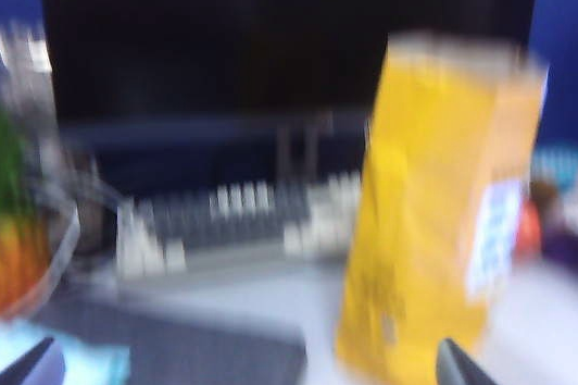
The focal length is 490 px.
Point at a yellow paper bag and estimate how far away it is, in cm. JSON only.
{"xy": [457, 102], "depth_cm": 33.4}
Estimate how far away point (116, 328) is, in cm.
46.1
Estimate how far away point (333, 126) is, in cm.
63.8
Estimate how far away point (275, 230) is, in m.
0.631
